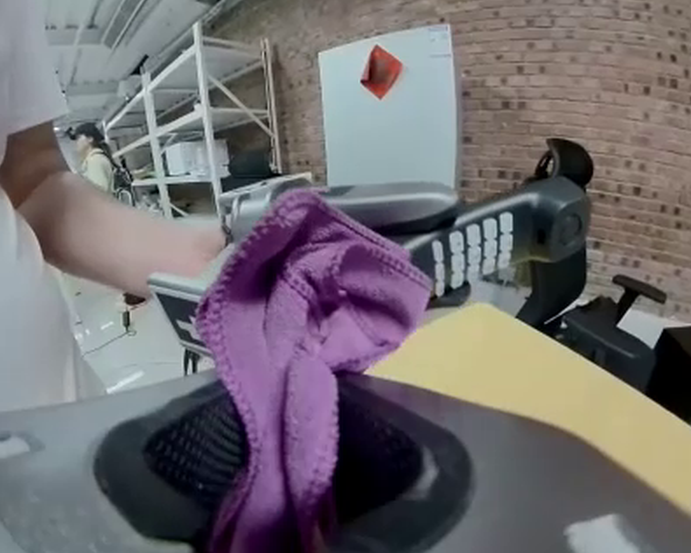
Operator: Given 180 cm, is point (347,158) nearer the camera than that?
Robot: yes
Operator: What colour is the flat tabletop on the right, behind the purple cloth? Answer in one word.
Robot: Yellow
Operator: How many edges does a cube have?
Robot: A cube has 12 edges.
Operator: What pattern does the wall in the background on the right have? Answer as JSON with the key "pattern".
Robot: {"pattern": "brick"}
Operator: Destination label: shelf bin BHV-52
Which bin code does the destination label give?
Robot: The label gives bin code BHV-52.
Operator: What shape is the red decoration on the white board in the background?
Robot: A diamond
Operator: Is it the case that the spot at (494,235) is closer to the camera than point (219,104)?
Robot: yes
